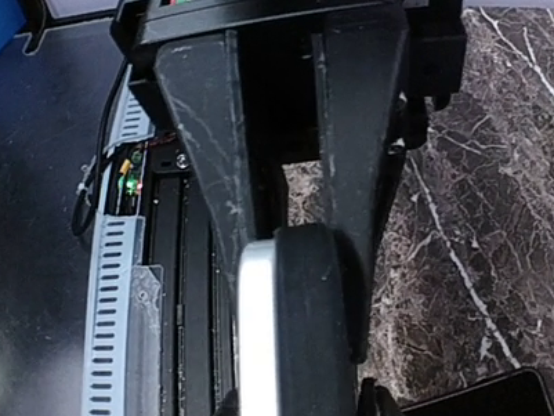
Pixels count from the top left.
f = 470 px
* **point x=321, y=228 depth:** 8.7 cm
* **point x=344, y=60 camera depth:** 10.1 cm
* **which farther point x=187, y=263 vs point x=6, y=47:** Point x=6, y=47
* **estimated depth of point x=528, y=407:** 31.2 cm
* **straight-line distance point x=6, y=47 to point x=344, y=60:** 68.1 cm
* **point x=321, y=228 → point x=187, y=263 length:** 33.4 cm
